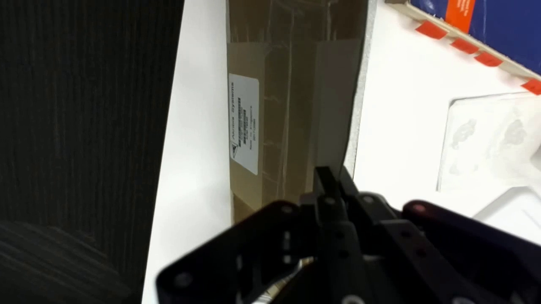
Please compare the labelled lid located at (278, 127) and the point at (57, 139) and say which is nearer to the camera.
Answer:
the labelled lid located at (278, 127)
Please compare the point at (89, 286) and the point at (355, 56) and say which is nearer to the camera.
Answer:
the point at (355, 56)
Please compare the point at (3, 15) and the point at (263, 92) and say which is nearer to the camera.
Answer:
the point at (263, 92)
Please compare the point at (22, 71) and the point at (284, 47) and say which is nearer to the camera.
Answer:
the point at (284, 47)
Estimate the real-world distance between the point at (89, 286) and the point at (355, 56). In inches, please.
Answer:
75.8 inches
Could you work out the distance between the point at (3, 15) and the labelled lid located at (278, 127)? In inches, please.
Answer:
53.5 inches
